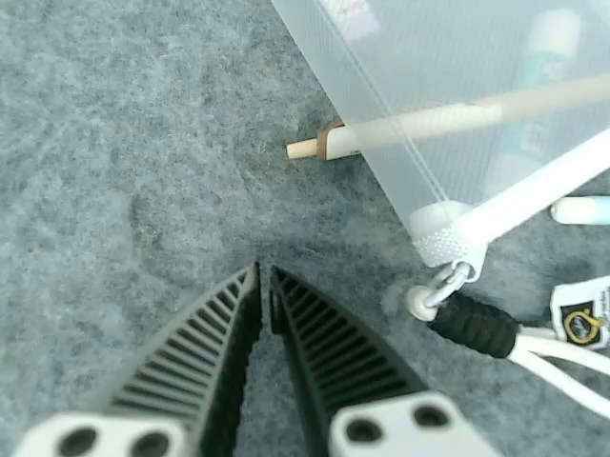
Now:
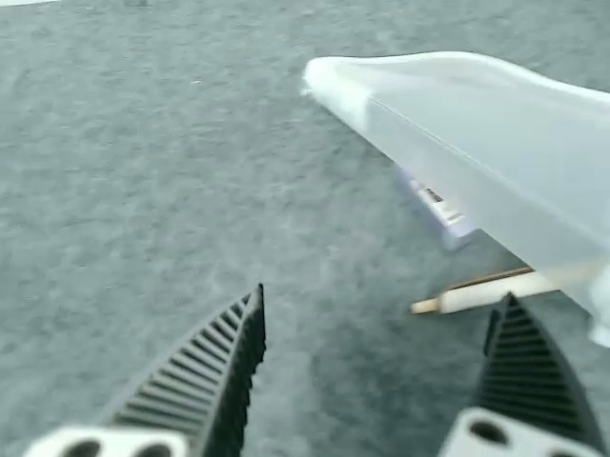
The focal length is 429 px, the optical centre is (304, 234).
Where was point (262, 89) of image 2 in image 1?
out of view
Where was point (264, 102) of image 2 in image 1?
out of view
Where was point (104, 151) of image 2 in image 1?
out of view
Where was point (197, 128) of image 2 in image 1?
out of view
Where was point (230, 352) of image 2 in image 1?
on the gripper
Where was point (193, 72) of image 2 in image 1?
out of view
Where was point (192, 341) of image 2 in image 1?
on the gripper
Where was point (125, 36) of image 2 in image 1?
out of view
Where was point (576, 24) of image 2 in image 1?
out of view
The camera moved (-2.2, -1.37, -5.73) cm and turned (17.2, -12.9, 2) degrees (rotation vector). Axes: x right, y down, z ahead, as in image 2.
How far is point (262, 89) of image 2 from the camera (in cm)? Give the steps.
Match in image 1: out of view, so can't triangulate
Depth by eye ~ 33.8 cm
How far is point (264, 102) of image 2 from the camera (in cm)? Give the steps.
Match in image 1: out of view, so can't triangulate
Depth by eye ~ 33.0 cm
